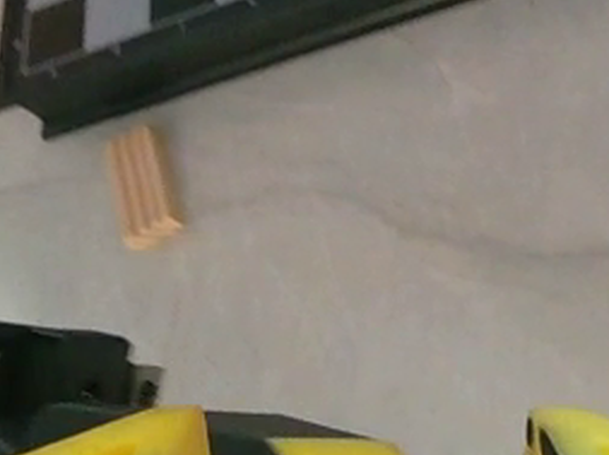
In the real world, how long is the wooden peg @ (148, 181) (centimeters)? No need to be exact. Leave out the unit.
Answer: 6
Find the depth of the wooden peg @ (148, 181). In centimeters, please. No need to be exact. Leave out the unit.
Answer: 47
